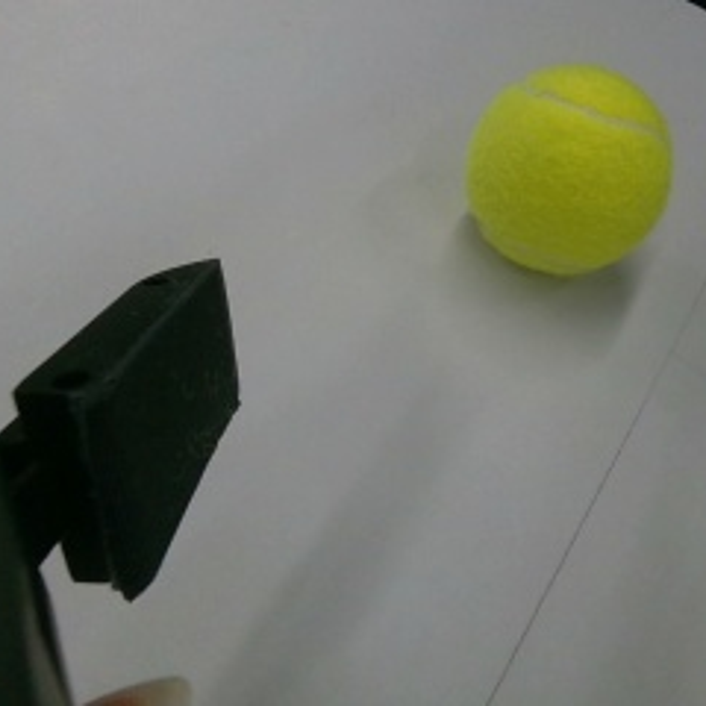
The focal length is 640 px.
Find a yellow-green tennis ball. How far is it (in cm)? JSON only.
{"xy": [572, 154], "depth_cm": 18.0}
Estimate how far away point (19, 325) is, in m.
0.179
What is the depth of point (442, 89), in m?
0.285
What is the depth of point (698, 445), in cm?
20.4
